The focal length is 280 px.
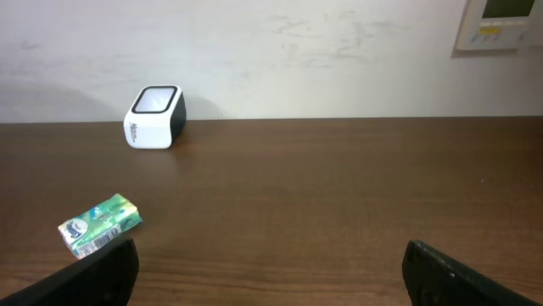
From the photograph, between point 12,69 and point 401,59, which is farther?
point 12,69

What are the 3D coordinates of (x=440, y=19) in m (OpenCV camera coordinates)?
(0.327, -0.251, 0.519)

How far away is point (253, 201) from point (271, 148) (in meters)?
0.152

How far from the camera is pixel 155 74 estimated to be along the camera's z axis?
1.966 ft

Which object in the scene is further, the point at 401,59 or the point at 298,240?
the point at 401,59

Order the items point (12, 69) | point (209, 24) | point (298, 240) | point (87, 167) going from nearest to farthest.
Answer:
point (298, 240) < point (87, 167) < point (209, 24) < point (12, 69)

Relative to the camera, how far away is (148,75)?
600mm

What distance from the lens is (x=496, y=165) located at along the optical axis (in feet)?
1.430

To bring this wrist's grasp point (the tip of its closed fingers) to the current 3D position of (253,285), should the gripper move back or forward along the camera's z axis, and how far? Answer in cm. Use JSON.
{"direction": "forward", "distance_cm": 17.4}

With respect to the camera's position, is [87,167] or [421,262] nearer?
[421,262]

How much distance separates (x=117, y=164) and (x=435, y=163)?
0.540 metres

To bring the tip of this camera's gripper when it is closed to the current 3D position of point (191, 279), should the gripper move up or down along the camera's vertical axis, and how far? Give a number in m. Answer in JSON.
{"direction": "down", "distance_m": 0.094}

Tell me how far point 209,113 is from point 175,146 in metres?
0.141

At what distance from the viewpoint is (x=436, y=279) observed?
3.01 inches

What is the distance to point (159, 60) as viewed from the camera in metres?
0.584

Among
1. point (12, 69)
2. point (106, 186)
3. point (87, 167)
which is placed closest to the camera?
point (106, 186)

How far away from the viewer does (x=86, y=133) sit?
0.605 m

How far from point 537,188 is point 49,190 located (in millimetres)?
715

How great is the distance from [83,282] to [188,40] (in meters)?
0.569

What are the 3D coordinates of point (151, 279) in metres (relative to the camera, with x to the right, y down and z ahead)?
(-0.120, 0.130, 0.279)

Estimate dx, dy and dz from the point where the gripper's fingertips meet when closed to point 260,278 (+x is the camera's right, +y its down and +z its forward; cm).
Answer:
(-0.9, 9.2, 18.0)

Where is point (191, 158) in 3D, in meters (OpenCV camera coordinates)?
(-0.138, 0.012, 0.489)

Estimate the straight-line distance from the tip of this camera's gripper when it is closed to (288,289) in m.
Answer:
0.196

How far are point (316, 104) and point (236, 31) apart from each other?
22.6 centimetres

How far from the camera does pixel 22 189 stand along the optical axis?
42.5 cm

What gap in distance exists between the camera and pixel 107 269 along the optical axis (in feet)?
0.256

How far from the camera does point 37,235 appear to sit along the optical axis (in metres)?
0.338
